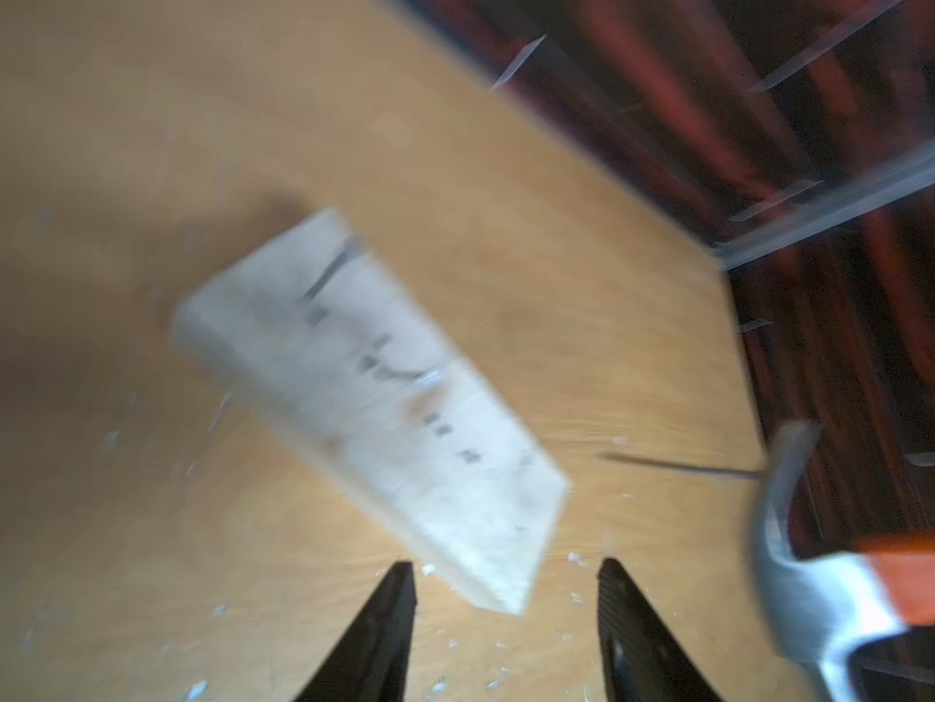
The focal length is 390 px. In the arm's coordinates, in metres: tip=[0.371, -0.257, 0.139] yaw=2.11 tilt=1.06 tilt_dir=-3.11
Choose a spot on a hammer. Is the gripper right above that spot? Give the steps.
Hammer: at (841, 601)
Going straight down, the gripper lands at: (316, 553)
Error right in the picture ≈ 0.121 m
Error up in the picture ≈ -0.012 m
Picture right, in the arm's axes = (cos(yaw), sin(yaw)) = (cos(2.11), sin(2.11)) = (-0.513, 0.858)
Picture up, in the arm's axes = (-sin(yaw), cos(yaw)) = (-0.858, -0.513)
Move = error right × picture right + error up × picture up = 0.121 × (-0.513, 0.858) + (-0.012) × (-0.858, -0.513) = (-0.052, 0.110) m
New position = tip + move = (0.371, -0.257) + (-0.052, 0.110) = (0.319, -0.147) m
Distance to move = √((-0.052)² + 0.110²) = 0.122 m
Lined up (within 0.02 m)? 0.122 ≥ 0.02, so no
